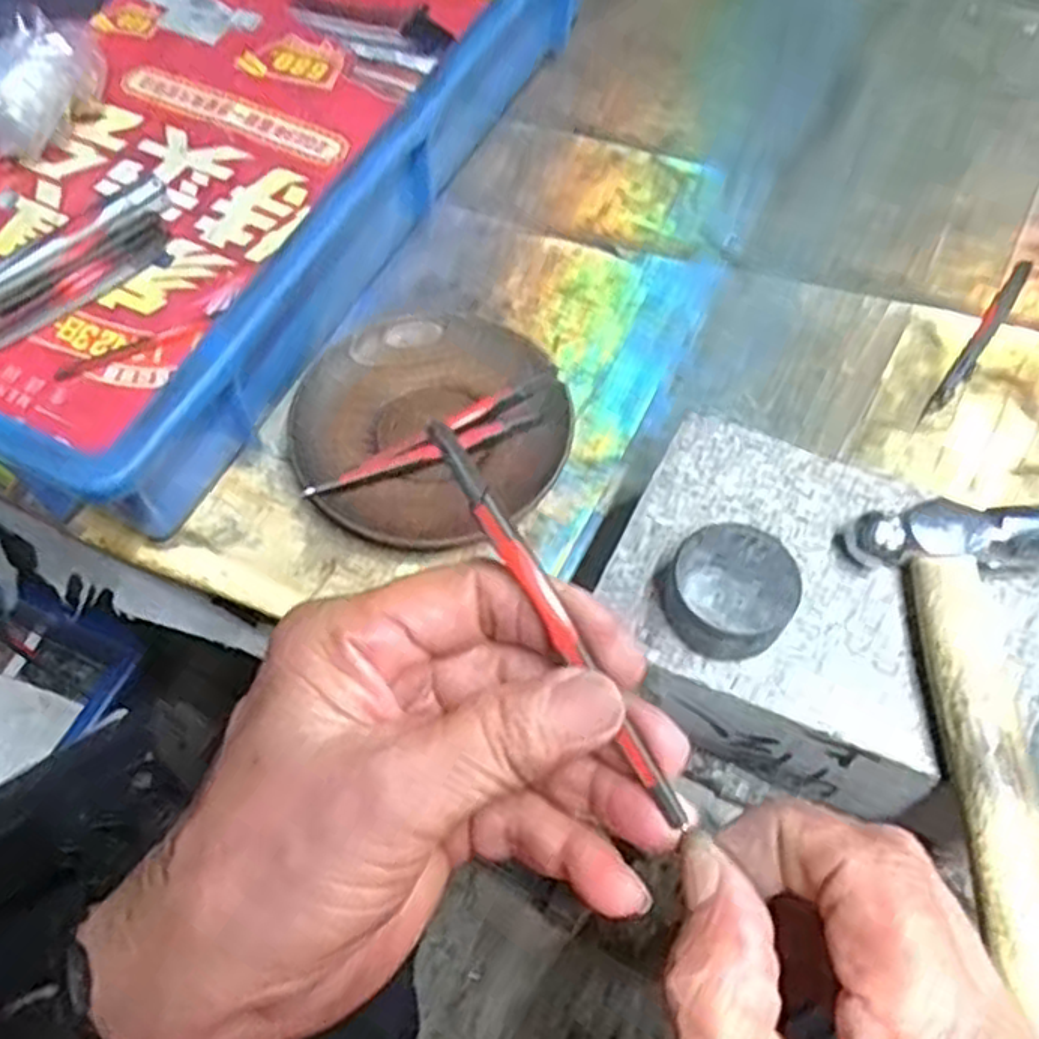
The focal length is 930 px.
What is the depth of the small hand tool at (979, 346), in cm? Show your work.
Edge pixels: (1030, 260), (931, 415)
Actual span parallel to the image plane ≈ 8.1 cm
Span in pixels = √((1030 - 931)² + (415 - 260)²) = 184 px
Distance from the camera = focal length · actual span / span in pixels = 930 · 8.1 / 184 = 40.9 cm
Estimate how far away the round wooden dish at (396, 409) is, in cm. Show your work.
Edge pixels: (286, 431), (573, 431)
Actual span parallel to the image plane ≈ 12.2 cm
Span in pixels = 573 - 286 = 287 px
Distance from the camera = focal length · actual span / span in pixels = 930 · 12.2 / 287 = 39.5 cm
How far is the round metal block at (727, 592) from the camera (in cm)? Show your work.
Edge pixels: (653, 589), (802, 589)
Actual span parallel to the image plane ≈ 4.6 cm
Span in pixels = 802 - 653 = 149 px
Distance from the camera = focal length · actual span / span in pixels = 930 · 4.6 / 149 = 28.7 cm
